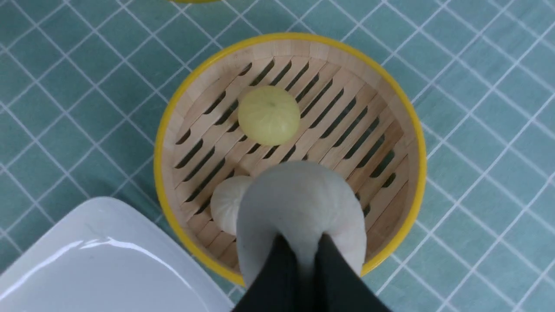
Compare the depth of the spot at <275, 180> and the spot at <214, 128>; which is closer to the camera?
the spot at <275, 180>
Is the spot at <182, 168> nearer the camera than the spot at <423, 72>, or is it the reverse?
the spot at <182, 168>
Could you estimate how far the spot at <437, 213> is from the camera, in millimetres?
roughly 375 millimetres
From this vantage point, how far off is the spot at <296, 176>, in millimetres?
roughly 118 millimetres
